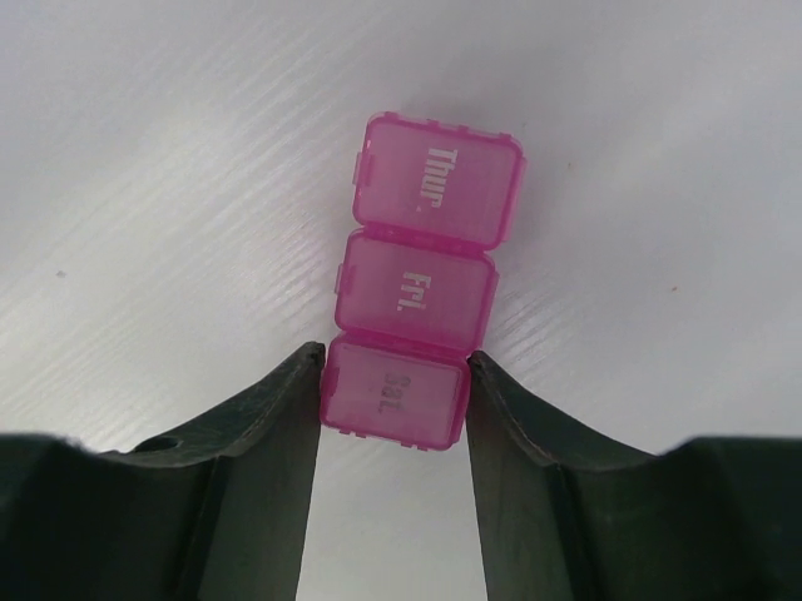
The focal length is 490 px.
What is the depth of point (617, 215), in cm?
14.8
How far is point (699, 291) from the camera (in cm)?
15.4
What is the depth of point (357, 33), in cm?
13.7
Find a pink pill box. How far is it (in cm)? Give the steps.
Pixel: (439, 184)
Endpoints: (383, 437), (448, 125)
Size in the image = sqrt((448 - 383)^2 + (437 - 125)^2) = 319 px
Actual size: about 8.4 cm
Distance from the camera = focal length * actual size / size in the image = 490 * 8.4 / 319 = 12.9 cm
